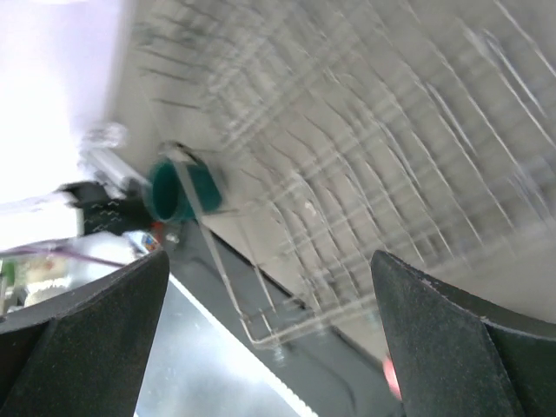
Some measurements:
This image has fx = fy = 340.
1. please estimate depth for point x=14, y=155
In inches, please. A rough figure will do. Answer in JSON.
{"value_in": 28}
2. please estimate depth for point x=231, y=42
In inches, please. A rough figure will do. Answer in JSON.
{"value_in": 19}
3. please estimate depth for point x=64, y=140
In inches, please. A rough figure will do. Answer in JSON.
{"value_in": 30}
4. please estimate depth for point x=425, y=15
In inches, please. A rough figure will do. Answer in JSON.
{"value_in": 13}
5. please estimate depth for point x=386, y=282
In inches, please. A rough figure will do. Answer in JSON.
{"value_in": 5}
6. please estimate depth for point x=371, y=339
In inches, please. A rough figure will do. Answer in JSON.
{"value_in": 16}
